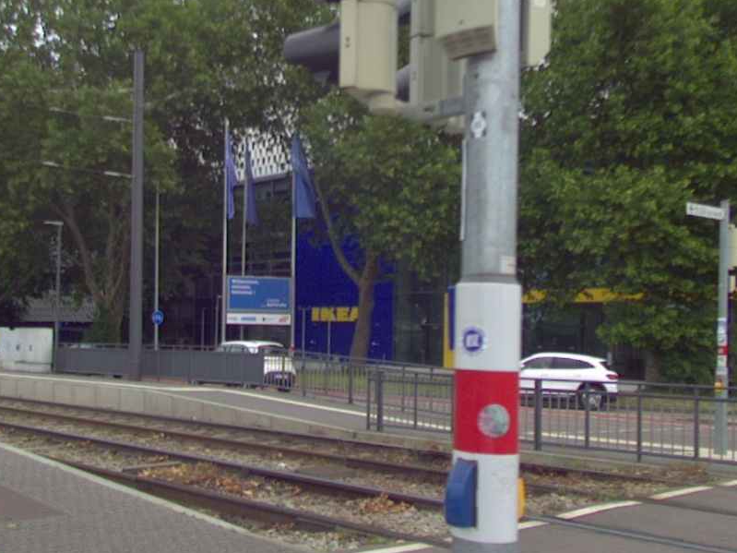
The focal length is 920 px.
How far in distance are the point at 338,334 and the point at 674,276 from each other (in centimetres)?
4044

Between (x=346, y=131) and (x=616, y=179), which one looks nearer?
(x=616, y=179)

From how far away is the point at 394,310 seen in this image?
67.4 meters

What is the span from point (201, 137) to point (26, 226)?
10000mm

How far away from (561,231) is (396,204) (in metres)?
6.46

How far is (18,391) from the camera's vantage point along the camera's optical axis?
2251 centimetres

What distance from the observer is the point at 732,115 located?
3068 centimetres

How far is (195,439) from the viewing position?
49.7 ft

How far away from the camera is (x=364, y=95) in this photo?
284 centimetres

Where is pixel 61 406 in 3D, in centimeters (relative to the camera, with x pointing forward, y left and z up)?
(2099, 726, -298)

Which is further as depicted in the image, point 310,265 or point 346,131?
point 310,265

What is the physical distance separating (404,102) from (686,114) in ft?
102

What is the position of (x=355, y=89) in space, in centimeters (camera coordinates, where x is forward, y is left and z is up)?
(293, 5, 57)

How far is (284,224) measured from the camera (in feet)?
154

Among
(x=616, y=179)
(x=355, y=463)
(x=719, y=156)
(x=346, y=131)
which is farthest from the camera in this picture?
(x=346, y=131)

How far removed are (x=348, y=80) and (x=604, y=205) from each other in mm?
33478

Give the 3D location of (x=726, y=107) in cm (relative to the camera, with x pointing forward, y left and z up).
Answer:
(3105, -1122, 517)

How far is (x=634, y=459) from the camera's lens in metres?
12.5

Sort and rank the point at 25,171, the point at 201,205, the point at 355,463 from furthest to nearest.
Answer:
the point at 201,205, the point at 25,171, the point at 355,463

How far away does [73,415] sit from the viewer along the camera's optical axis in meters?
18.9

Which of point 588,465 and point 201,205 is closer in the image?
point 588,465

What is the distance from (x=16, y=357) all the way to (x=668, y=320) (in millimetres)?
21497

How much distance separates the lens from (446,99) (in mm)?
2916
